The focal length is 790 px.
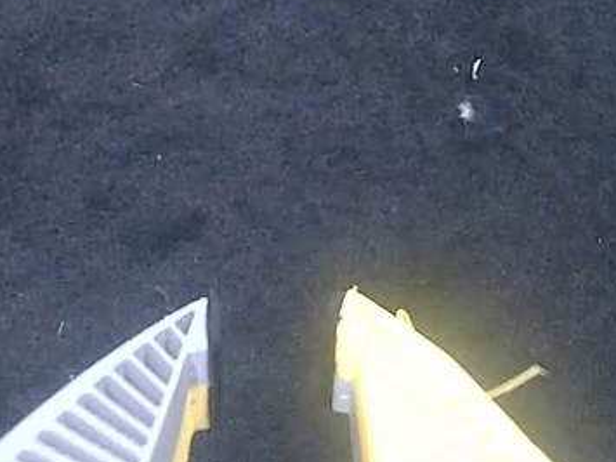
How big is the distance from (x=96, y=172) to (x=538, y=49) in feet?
0.462

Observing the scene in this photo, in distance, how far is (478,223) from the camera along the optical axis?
0.222 meters

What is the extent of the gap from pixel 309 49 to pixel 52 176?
7.9 centimetres

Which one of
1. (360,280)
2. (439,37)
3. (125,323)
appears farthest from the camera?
(439,37)

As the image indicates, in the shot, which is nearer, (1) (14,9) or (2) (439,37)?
(1) (14,9)

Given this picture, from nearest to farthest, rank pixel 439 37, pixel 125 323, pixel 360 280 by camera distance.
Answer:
pixel 125 323 < pixel 360 280 < pixel 439 37

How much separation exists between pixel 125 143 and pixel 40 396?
0.210 ft

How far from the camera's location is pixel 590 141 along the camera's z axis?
24.2 cm

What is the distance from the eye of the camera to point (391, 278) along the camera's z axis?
0.688ft

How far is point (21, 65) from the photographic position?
0.637 ft

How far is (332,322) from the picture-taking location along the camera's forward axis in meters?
0.201

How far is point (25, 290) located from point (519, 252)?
0.132 metres

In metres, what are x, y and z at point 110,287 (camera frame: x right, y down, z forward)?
(-0.047, 0.013, 0.187)

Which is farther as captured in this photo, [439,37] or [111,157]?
[439,37]

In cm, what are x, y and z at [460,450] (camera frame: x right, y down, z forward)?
(1.9, 2.8, 10.1)

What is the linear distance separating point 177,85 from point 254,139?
2.4 cm

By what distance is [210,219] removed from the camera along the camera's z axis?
7.82 inches

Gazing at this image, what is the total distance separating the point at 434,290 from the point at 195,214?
6.7 centimetres

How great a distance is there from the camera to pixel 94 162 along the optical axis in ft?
0.635

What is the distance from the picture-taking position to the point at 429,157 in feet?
0.731

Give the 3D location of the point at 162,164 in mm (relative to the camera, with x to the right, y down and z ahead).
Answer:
(-37, -17, 199)

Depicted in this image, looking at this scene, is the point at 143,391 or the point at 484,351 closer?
the point at 143,391

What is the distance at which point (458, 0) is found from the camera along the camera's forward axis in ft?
0.788
